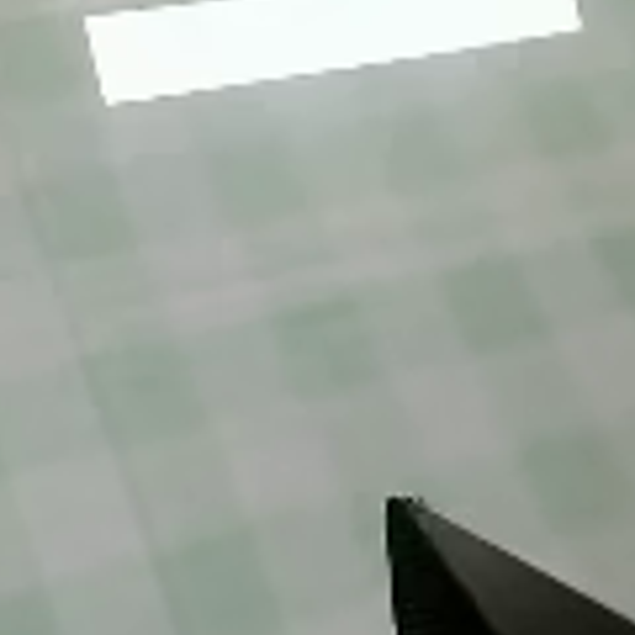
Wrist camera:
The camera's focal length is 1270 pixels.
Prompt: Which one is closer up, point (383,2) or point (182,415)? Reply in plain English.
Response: When point (383,2) and point (182,415) are compared by distance to the camera, the closer is point (182,415).

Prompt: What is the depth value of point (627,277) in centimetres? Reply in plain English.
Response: As far as I can tell, point (627,277) is 56.1 centimeters from the camera.

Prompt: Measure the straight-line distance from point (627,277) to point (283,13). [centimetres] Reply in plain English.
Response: Taking depth into account, point (627,277) and point (283,13) are 19.0 centimeters apart.

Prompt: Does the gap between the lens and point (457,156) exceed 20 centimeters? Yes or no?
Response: yes

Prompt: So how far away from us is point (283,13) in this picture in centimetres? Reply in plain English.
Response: The camera is separated from point (283,13) by 57.2 centimeters.

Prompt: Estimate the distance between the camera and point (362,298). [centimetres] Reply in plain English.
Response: The camera depth at point (362,298) is 51.5 centimeters.

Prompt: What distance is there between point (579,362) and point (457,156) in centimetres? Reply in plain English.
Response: The estimated distance from point (457,156) to point (579,362) is 10.5 centimeters.

